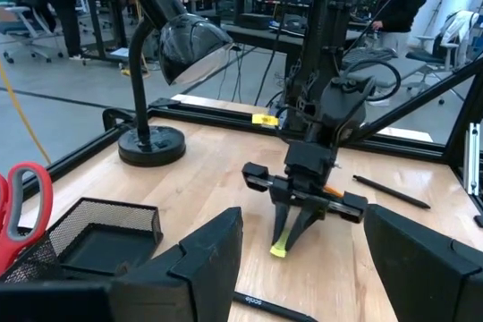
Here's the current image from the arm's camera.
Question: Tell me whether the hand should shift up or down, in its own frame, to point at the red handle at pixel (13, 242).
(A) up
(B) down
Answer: B

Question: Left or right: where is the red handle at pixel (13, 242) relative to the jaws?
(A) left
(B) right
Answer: A

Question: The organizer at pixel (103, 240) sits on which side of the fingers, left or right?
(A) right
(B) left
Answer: B

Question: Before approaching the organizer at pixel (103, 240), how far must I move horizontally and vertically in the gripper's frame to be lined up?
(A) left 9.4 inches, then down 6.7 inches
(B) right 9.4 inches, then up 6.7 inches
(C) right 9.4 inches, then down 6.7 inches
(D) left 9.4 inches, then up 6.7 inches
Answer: A

